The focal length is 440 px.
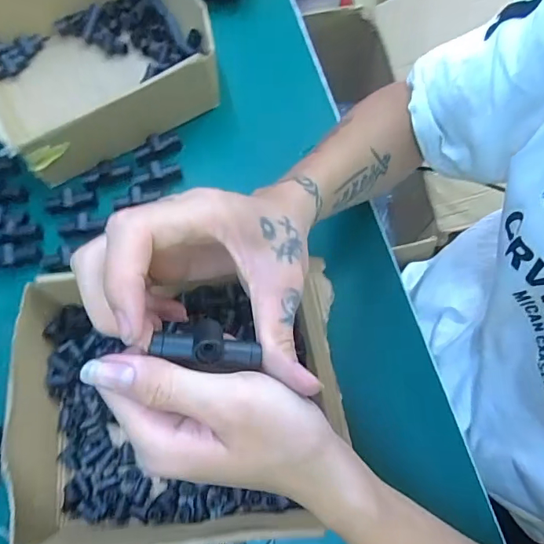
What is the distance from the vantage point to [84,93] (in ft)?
1.702

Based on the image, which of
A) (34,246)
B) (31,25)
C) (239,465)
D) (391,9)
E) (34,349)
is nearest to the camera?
(239,465)

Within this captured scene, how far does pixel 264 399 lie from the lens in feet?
0.594

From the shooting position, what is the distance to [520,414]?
1.245ft

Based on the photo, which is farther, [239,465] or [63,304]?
[63,304]

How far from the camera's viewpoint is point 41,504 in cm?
32.7

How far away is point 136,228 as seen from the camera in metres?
0.167

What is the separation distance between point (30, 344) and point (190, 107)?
285mm

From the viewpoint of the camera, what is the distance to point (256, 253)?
0.702 ft

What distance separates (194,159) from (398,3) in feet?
1.405

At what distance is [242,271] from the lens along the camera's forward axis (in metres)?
0.209

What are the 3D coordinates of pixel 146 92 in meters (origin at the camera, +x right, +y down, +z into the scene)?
(-0.118, -0.167, 0.428)

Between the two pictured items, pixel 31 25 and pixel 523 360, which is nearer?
pixel 523 360

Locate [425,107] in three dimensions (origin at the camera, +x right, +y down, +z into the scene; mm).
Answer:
(121, -128, 360)

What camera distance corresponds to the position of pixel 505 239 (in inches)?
13.95

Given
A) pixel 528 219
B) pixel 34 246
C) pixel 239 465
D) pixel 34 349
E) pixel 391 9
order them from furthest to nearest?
pixel 391 9
pixel 34 246
pixel 34 349
pixel 528 219
pixel 239 465

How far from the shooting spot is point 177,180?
0.457m

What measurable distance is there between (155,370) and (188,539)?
16.0 centimetres

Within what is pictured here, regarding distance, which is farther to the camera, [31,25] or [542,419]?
[31,25]

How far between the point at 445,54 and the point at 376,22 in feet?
1.207

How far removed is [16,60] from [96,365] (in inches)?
19.00

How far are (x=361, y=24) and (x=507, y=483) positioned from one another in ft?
2.093

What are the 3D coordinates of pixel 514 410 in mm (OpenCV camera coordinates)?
(217, 125, 386)
